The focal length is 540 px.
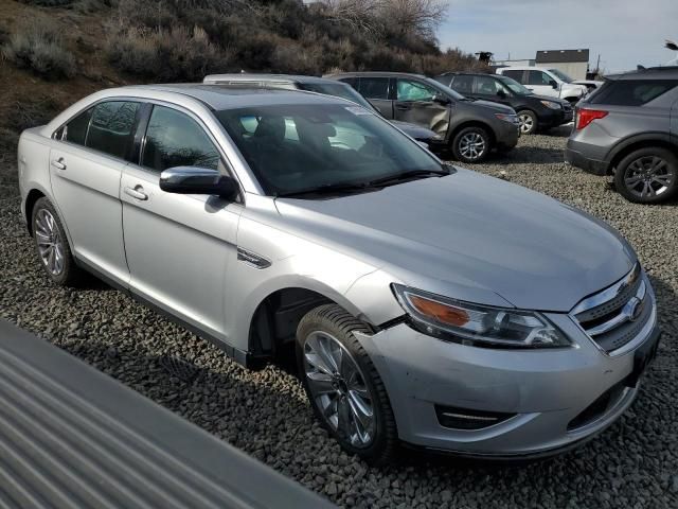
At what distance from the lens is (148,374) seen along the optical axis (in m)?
3.21

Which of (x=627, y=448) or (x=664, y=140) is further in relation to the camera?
(x=664, y=140)

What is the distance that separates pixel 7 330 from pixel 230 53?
1627 centimetres

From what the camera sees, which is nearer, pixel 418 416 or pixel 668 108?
pixel 418 416

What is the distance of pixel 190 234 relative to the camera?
9.55ft

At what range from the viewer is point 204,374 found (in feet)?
10.5

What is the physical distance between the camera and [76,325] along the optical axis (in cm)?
372

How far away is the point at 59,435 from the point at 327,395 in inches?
49.0

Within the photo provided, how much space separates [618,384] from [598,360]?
0.23m

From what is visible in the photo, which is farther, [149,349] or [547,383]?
[149,349]

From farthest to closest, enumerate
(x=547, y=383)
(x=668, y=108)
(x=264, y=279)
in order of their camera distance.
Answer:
(x=668, y=108)
(x=264, y=279)
(x=547, y=383)

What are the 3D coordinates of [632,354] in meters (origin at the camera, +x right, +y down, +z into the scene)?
(1.24, 0.42, 2.30)

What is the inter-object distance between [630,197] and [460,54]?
32.1 m

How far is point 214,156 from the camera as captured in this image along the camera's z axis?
296cm

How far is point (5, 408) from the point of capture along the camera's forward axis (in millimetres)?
1812

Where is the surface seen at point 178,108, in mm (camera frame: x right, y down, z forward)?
(-947, -860, 3215)

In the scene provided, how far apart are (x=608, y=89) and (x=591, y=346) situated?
22.2 feet

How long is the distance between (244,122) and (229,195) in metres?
0.54

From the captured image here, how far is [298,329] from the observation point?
8.54ft

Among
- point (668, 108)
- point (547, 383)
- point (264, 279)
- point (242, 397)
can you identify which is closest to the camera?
point (547, 383)

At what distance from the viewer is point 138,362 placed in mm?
3330

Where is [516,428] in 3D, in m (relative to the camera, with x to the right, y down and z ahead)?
(0.68, 0.67, 2.10)

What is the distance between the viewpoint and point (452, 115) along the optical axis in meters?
10.3
